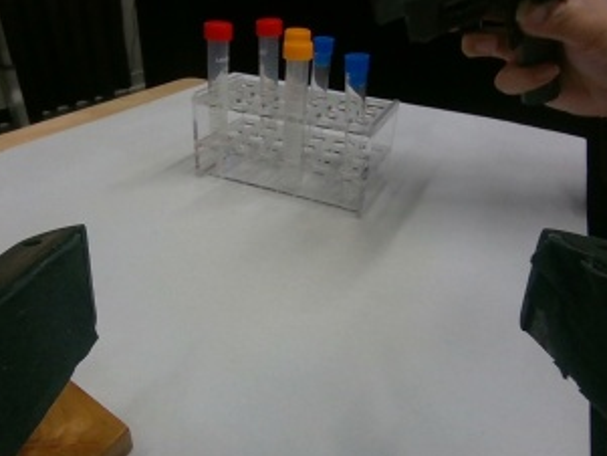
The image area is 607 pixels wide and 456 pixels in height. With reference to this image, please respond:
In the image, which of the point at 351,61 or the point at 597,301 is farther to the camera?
the point at 351,61

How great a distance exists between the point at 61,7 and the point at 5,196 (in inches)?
87.01

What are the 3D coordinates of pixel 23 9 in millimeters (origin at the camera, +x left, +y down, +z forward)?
(1284, -1006, 1876)

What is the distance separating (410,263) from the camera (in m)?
0.300

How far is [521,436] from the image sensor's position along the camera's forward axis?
196mm

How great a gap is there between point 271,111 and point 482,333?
21.7cm

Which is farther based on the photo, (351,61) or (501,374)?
(351,61)

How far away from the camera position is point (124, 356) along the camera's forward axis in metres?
0.212

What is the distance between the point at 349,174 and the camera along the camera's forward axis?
1.105 ft

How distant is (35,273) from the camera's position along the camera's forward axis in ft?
0.224

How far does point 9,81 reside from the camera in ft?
4.911

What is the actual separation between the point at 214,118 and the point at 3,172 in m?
0.200

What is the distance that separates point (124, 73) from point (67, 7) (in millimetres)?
483

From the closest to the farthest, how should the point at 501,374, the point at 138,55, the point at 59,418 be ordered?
the point at 59,418, the point at 501,374, the point at 138,55

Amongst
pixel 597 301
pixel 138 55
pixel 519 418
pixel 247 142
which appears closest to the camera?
pixel 597 301

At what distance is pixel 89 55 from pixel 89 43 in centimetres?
6.3

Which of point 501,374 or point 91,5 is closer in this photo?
point 501,374

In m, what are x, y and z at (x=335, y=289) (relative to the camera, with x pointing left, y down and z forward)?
(-0.019, 0.038, 0.270)

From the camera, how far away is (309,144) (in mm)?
339

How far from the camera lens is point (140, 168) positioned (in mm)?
394

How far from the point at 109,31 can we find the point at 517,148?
2.451m

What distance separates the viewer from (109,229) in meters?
0.305

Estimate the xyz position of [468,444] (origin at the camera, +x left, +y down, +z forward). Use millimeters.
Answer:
(-69, 92, 191)
